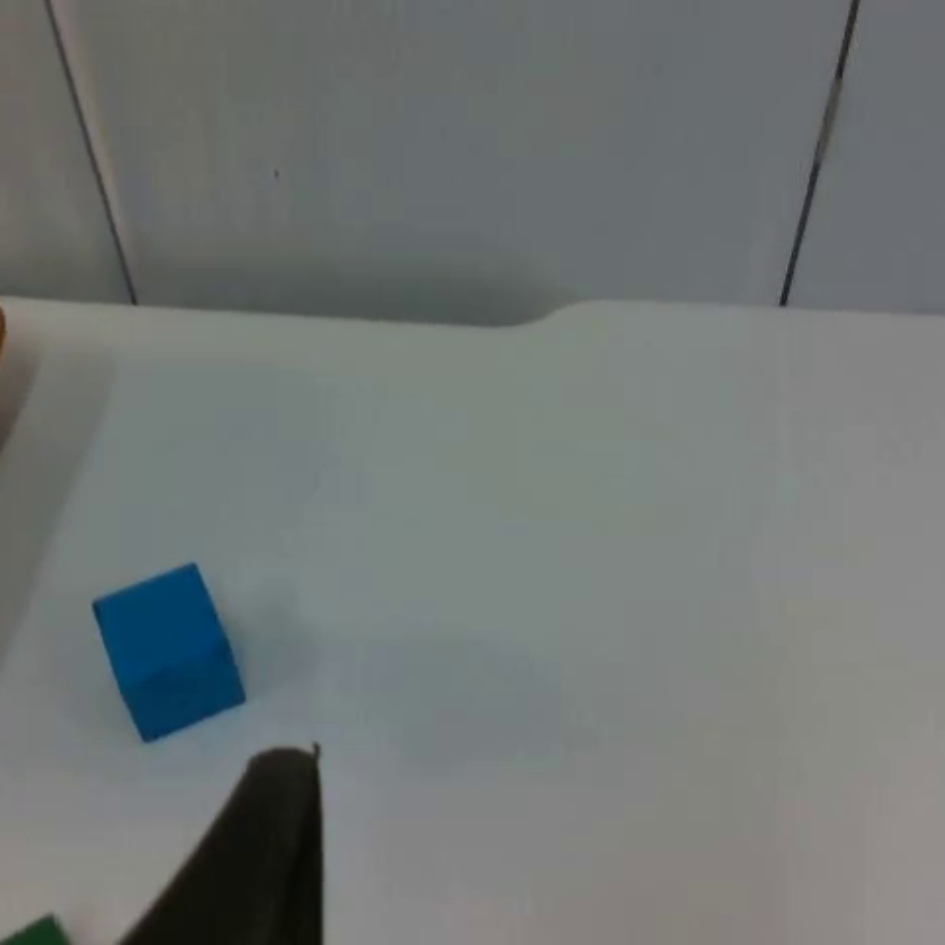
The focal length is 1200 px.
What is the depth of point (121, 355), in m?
0.706
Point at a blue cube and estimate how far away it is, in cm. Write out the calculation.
Location: (172, 664)
Endpoints: (141, 584), (196, 721)
Size in the image = √((196 − 141)² + (721 − 584)²) = 148 px
Real size ≈ 6.6 cm
Distance = focal length × real size / size in the image = 1200 × 6.6 / 148 = 53.5 cm
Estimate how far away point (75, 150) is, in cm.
69.1
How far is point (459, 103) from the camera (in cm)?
62.4
